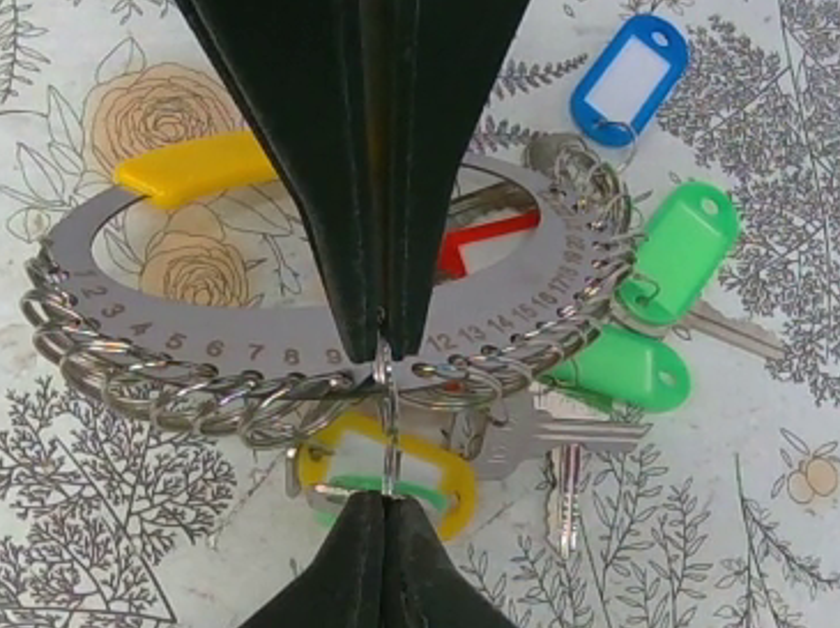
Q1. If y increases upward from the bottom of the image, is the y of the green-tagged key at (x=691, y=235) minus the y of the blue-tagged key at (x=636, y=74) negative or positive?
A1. negative

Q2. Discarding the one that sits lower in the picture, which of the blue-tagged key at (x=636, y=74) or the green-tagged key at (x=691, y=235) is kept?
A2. the blue-tagged key

